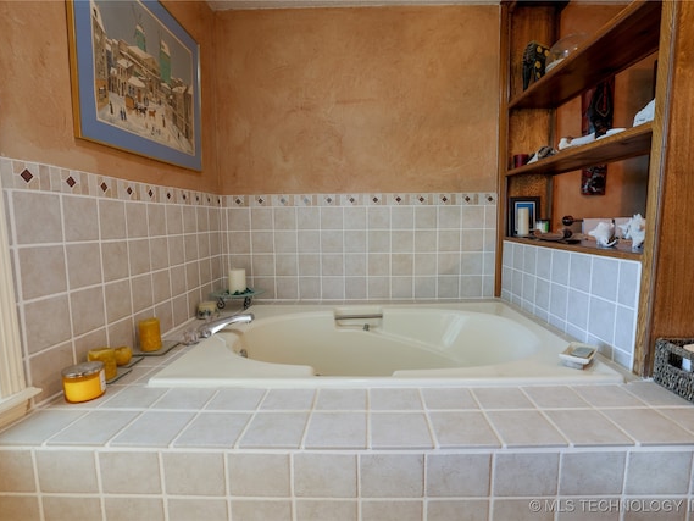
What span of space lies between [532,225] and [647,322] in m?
0.93

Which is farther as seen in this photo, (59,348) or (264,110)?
(264,110)

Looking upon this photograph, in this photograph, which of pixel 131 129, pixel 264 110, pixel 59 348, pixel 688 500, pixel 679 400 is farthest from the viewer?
pixel 264 110

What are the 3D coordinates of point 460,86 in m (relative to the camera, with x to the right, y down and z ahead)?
(0.60, -0.91, 1.71)

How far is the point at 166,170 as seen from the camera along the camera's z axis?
1384mm

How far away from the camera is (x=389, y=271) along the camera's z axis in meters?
1.81

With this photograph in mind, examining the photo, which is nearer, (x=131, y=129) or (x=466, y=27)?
(x=131, y=129)

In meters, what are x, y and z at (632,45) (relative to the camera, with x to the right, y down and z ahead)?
(0.93, -0.70, 1.04)

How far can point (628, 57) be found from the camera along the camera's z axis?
1139 millimetres

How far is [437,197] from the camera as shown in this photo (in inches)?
69.4

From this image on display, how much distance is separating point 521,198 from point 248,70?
5.19ft

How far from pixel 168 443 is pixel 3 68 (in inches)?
34.8

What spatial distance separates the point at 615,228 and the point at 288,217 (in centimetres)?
143

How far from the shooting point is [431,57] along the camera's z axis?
1702mm

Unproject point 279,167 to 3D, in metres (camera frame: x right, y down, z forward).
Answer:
(-0.36, -0.50, 1.80)

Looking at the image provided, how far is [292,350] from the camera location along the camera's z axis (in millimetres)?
1611

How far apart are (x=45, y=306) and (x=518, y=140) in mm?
1984

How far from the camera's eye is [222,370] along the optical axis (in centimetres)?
99

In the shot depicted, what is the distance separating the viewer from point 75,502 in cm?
69

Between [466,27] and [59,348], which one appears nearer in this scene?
[59,348]

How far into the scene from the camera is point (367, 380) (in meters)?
0.90

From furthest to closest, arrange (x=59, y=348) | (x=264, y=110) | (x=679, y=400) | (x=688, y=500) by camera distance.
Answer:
(x=264, y=110), (x=59, y=348), (x=679, y=400), (x=688, y=500)

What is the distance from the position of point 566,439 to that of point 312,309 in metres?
1.24
